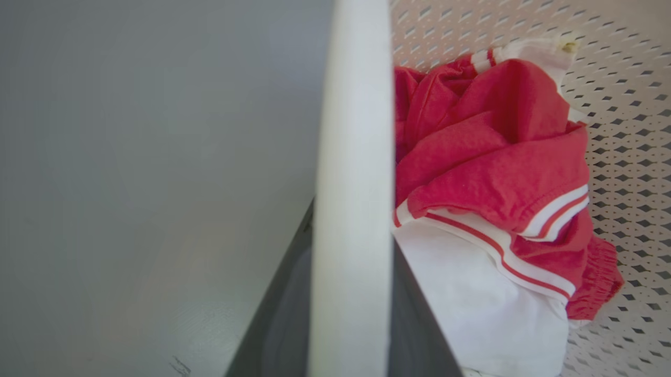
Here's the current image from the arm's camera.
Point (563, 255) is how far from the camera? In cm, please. 14.1 cm
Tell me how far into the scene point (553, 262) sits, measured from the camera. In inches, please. 5.5 in
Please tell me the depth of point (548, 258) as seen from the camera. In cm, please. 14.1 cm
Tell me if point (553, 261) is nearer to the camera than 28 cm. yes
